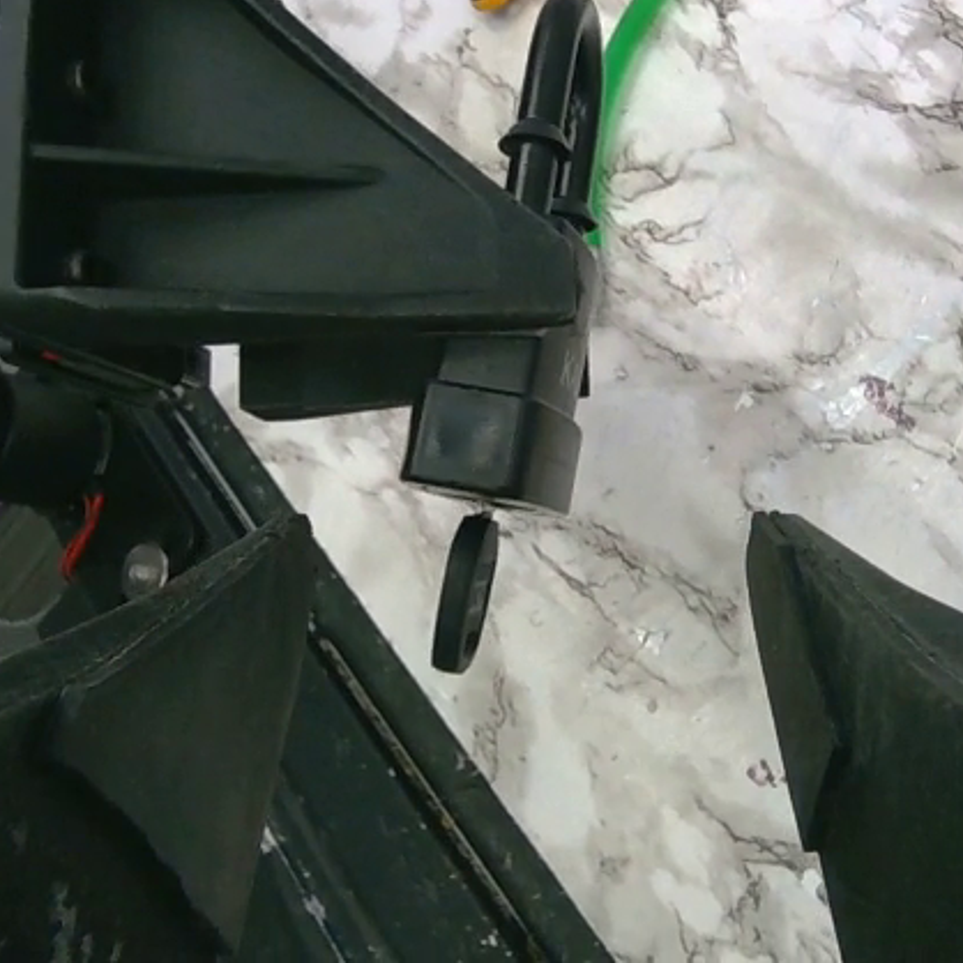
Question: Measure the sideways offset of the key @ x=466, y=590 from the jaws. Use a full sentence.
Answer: The left/right displacement of the key @ x=466, y=590 relative to the tool tip is 12 mm left.

